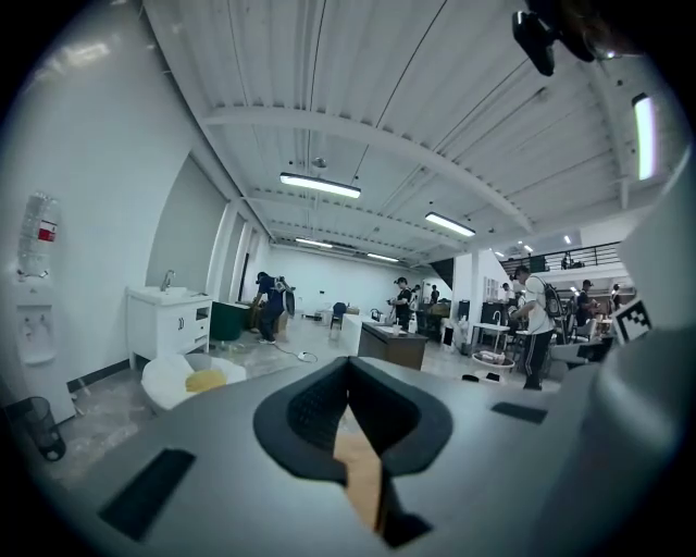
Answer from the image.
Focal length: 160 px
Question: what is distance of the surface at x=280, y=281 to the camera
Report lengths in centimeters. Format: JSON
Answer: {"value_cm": 273.9}

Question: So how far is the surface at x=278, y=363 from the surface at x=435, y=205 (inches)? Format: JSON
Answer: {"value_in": 142.1}

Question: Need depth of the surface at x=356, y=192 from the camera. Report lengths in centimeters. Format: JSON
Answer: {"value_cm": 216.9}

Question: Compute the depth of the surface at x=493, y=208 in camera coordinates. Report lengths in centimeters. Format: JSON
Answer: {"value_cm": 217.9}

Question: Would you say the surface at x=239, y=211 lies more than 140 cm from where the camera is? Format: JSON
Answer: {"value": true}

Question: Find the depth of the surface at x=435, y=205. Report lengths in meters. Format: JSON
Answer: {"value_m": 2.609}

